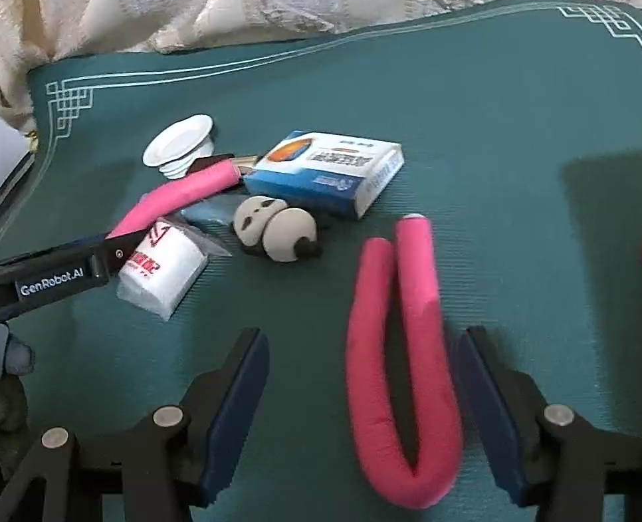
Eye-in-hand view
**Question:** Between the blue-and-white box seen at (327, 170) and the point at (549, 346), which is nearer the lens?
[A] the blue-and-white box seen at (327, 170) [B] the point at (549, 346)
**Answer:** B

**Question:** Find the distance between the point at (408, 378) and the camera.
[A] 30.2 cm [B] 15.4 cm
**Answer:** B

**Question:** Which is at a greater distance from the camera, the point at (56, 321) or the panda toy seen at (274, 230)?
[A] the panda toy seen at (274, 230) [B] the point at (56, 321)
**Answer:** B

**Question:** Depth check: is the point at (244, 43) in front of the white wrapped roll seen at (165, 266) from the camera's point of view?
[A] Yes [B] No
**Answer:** B

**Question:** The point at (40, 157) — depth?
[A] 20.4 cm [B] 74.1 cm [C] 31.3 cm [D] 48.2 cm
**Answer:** D

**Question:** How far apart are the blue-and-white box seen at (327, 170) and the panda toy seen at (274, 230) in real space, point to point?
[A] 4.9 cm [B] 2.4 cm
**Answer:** A

